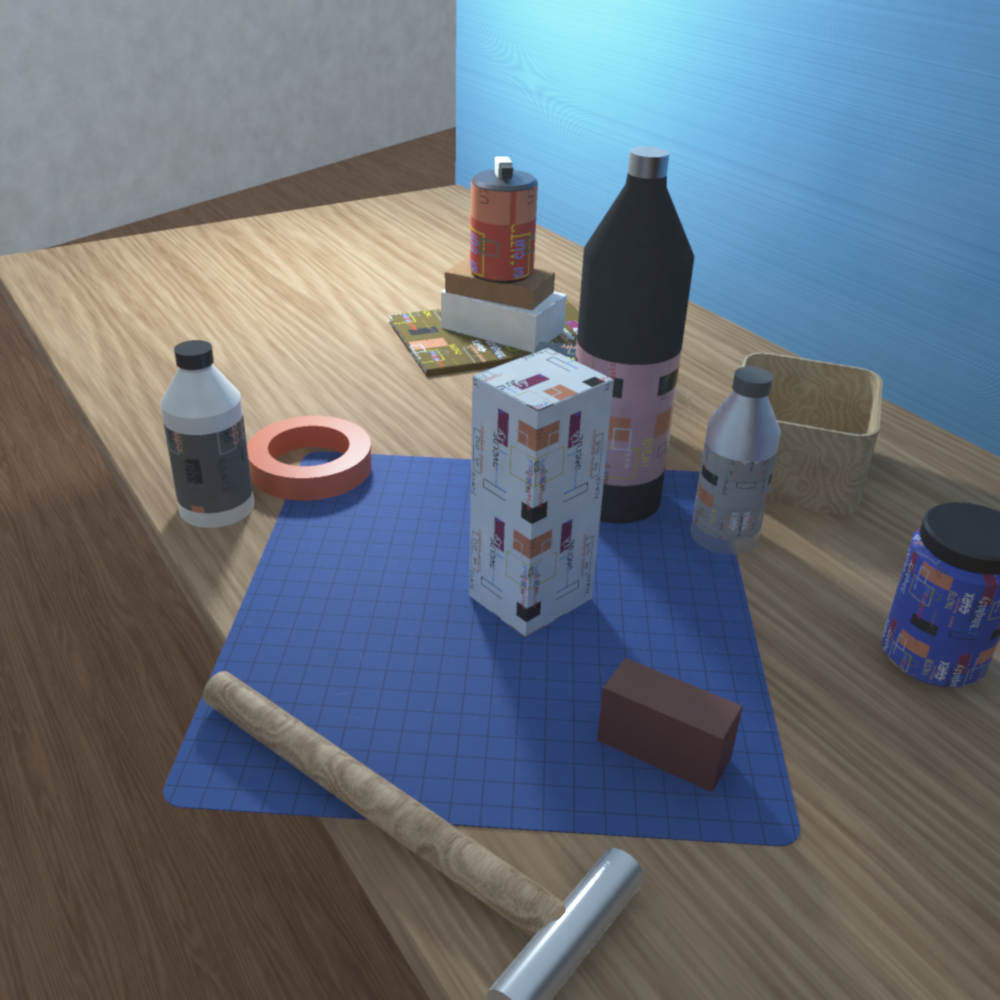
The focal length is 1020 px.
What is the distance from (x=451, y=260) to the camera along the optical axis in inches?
56.74

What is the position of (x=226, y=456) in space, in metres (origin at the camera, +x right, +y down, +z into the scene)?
(-0.229, -0.036, 0.850)

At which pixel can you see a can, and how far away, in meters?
(503, 226), 1.114 meters

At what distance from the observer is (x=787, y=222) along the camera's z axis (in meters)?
1.166

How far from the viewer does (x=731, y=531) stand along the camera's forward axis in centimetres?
85.3

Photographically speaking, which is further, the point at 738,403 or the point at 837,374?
the point at 837,374

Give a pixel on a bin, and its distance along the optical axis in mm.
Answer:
(820,453), 897 mm

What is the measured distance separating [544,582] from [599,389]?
15.3cm

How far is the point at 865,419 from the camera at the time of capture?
1004mm

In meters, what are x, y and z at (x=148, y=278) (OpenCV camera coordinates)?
(-0.468, -0.295, 1.352)

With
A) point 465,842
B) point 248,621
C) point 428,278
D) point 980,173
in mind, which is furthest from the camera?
point 428,278

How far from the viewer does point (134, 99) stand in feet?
10.551

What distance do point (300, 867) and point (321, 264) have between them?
2.648 ft

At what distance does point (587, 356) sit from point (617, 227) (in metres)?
0.108

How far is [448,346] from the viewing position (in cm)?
118.0

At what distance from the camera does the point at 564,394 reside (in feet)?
2.236

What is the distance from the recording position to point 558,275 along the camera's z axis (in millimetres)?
1404

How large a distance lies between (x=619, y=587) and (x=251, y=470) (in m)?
0.356

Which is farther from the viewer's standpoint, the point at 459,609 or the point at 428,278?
the point at 428,278
